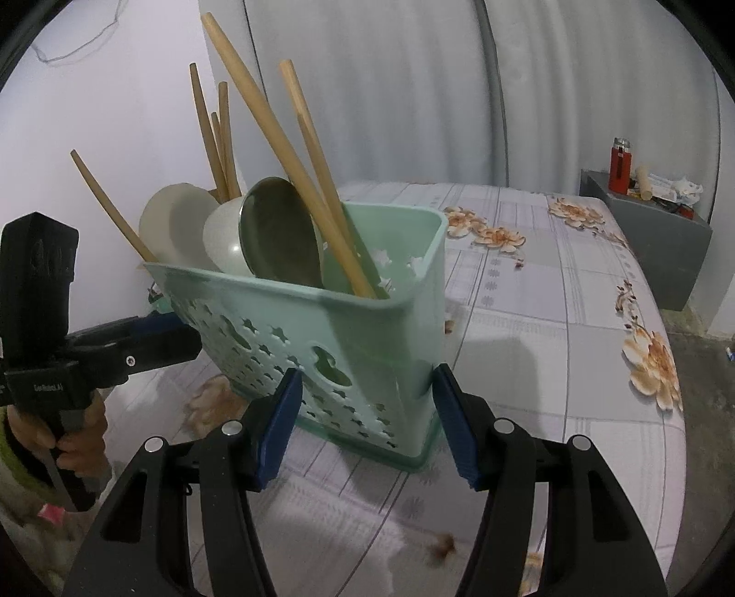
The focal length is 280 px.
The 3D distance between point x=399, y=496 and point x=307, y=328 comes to 12.9 centimetres.
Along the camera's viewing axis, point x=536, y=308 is 24.1 centimetres out.
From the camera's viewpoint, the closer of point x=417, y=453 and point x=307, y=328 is point x=307, y=328.
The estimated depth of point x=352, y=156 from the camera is 112.0 centimetres.
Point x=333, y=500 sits 15.0 centimetres from the camera.
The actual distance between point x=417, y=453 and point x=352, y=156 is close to 121.6 centimetres.
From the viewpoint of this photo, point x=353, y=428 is 15.3 centimetres away.
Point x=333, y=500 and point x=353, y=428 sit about 5.7 centimetres from each other.
